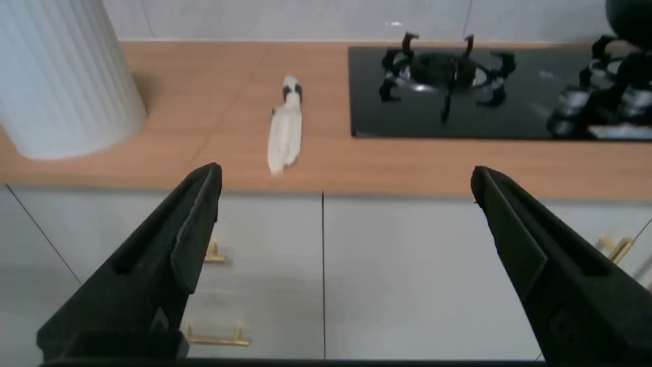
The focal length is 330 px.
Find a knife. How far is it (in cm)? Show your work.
Position in the image: (285, 128)
Edges: (270, 124), (302, 126)
Size in pixels = sqrt((302 - 270)^2 + (126 - 124)^2) = 32 px
Real size: about 4.3 cm
Distance = focal length * real size / size in pixels = 330 * 4.3 / 32 = 44.3 cm
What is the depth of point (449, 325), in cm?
66.3
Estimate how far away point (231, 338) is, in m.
0.674
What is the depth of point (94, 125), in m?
0.405
